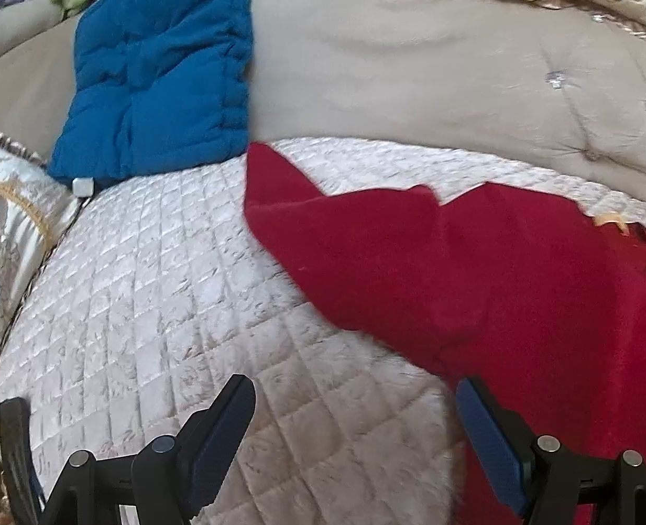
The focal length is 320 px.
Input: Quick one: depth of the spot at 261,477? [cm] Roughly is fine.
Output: 15cm
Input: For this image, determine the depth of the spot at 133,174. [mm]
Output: 483mm
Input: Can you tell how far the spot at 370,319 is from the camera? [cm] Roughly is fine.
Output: 19cm
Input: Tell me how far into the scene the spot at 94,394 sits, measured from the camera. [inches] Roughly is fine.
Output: 8in
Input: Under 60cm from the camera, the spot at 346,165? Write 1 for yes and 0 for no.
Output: 1
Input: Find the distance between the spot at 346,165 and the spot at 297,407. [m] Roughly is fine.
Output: 0.29m
